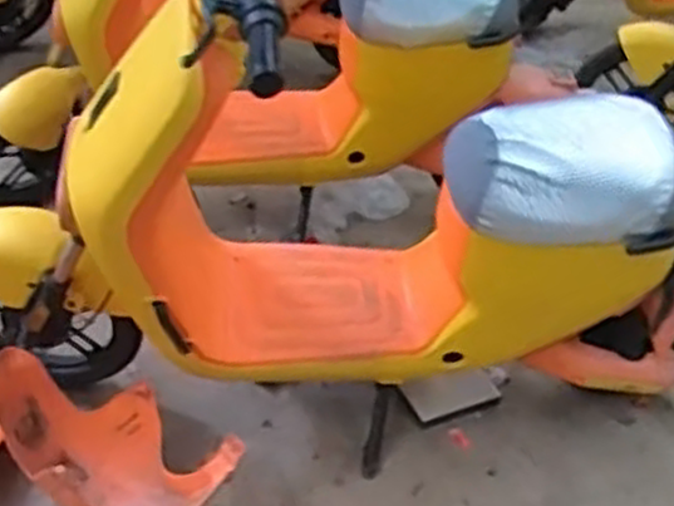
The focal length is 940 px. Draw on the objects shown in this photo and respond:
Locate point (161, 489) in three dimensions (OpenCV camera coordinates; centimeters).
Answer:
(-28.6, 38.1, 153.5)

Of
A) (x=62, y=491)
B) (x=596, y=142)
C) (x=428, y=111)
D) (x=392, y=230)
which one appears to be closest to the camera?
(x=596, y=142)

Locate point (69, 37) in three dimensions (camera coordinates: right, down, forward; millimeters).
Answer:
(-485, -391, 1653)

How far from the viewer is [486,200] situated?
138.8 centimetres

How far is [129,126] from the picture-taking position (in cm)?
123.0

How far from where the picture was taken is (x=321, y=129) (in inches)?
77.98

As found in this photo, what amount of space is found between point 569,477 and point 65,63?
3.942 ft

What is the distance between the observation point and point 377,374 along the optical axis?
163.3cm

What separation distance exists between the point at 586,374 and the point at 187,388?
2.332 ft

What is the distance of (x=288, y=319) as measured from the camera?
1.601 meters

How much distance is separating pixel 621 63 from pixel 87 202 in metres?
1.511

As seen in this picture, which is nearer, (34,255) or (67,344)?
(34,255)

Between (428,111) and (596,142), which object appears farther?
(428,111)

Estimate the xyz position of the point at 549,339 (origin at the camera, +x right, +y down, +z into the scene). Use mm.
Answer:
(349, 141, 1596)

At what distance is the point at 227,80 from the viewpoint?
3.810 ft

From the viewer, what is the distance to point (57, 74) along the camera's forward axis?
1.712 m

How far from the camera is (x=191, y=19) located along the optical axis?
1.110 meters

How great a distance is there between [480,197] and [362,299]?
0.336 m

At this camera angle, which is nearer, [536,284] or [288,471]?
[536,284]

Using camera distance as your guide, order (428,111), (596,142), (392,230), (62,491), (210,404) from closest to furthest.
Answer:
(596,142)
(62,491)
(210,404)
(428,111)
(392,230)

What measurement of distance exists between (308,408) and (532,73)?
0.851 meters

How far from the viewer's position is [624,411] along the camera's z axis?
6.149 feet

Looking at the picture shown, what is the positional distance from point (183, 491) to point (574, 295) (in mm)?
690
